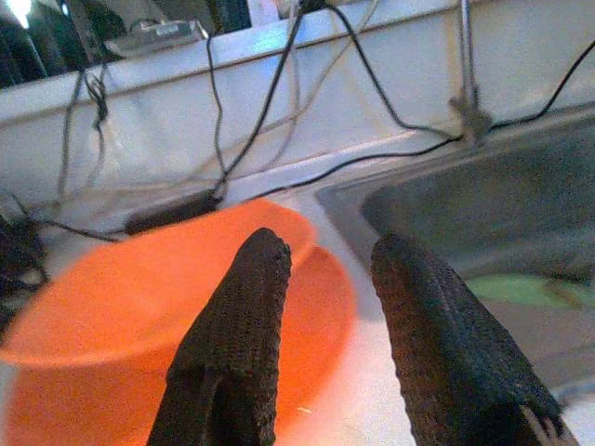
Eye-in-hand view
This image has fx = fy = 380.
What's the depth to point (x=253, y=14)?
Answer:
approximately 536 millimetres
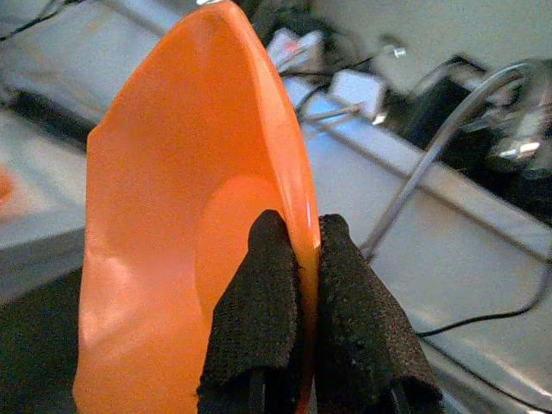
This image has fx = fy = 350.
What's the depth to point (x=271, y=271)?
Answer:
approximately 68 millimetres
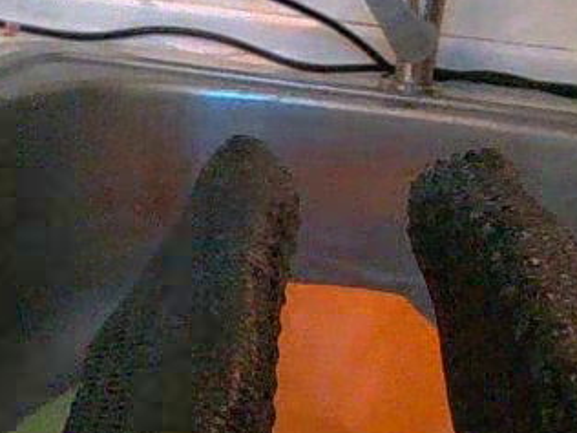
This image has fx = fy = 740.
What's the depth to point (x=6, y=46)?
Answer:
approximately 490 millimetres
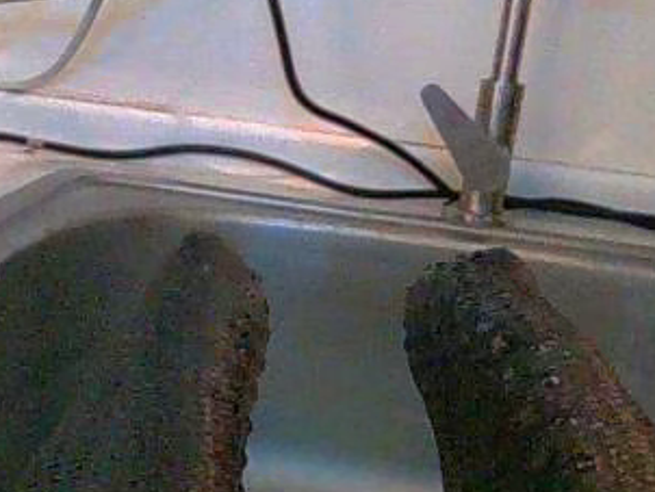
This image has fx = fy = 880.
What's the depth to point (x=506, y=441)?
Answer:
approximately 78 millimetres
